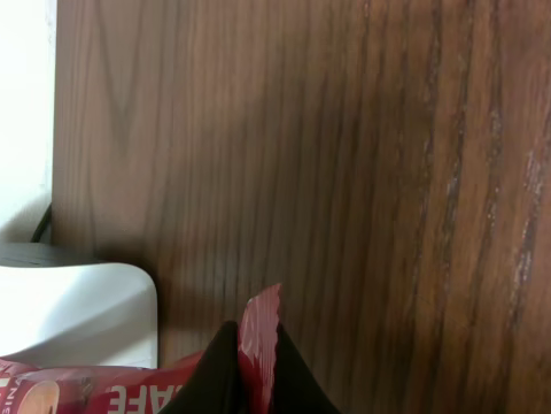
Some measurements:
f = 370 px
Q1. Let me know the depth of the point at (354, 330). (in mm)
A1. It's 104 millimeters away.

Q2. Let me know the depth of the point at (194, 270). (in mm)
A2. It's 150 millimeters away.

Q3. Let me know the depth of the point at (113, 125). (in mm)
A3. It's 196 millimeters away.

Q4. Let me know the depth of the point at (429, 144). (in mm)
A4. It's 91 millimeters away.

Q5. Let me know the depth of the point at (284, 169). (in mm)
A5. It's 120 millimeters away.

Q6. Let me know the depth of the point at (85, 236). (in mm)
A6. It's 220 millimeters away.

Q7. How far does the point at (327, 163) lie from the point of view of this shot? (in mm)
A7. It's 109 millimeters away.

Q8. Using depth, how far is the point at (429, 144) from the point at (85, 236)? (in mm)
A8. Best guess: 202 millimeters.

